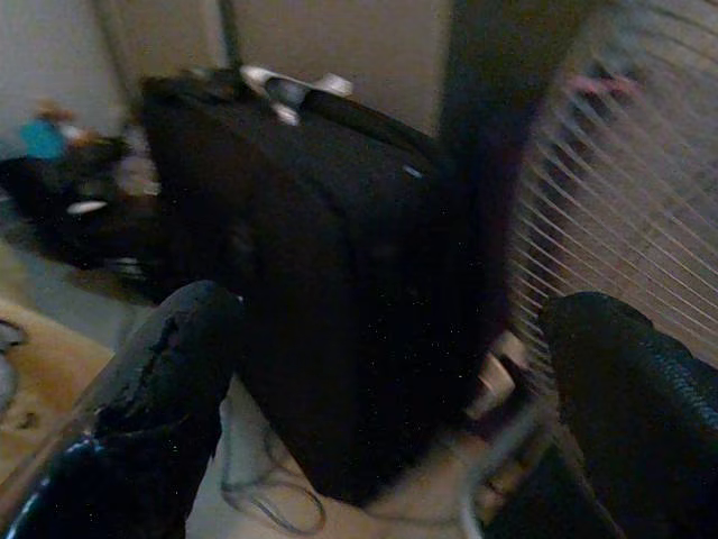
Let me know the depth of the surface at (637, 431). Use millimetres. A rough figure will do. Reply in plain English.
That's 69 mm.
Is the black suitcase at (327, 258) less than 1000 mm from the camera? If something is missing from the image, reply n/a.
Yes
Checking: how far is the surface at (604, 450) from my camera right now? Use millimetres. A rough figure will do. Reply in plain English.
Estimated at 78 mm.
